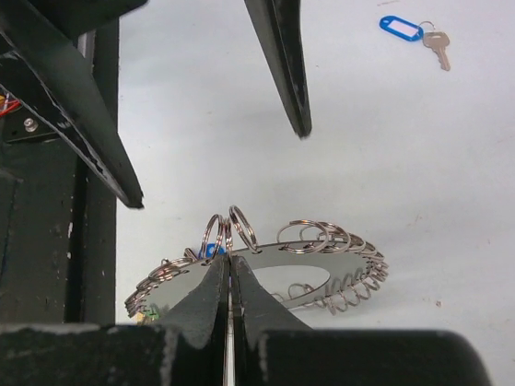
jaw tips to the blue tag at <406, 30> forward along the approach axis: 31 cm
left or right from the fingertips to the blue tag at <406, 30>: Right
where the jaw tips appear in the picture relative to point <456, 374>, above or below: Above
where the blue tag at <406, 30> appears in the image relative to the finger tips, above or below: Above
